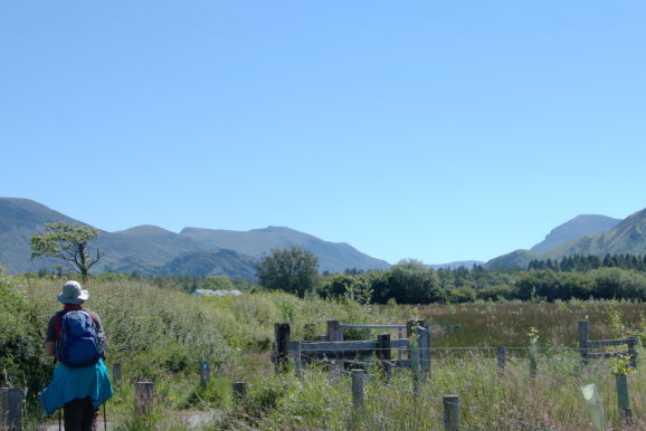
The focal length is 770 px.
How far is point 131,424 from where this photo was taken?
751cm

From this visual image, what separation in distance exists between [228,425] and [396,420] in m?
3.05

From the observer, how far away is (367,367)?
9047 mm

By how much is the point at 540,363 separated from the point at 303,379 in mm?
6754

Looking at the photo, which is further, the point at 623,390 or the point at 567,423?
the point at 623,390

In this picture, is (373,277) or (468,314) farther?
(373,277)

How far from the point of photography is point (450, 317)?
35.7 m

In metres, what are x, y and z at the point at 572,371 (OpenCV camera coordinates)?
(3.82, 2.39, 11.50)

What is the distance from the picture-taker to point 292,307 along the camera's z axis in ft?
87.6

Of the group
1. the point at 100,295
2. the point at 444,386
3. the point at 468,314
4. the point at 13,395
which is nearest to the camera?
the point at 13,395

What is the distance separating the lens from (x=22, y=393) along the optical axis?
254 inches

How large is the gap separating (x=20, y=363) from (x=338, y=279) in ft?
142

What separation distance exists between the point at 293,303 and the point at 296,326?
4388 millimetres

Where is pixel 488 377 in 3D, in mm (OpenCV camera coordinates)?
(1574, 1545, 7147)

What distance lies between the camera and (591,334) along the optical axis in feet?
85.7

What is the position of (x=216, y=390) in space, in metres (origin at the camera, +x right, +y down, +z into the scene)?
(-1.83, 3.02, 13.13)

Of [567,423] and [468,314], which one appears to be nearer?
[567,423]

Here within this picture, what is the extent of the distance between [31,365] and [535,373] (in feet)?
26.1

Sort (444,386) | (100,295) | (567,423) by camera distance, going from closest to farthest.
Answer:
(567,423), (444,386), (100,295)

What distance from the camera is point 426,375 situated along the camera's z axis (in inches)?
336

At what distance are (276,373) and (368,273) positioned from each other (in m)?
39.3

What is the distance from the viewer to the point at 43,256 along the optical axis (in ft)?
137

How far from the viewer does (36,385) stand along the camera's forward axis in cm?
1192
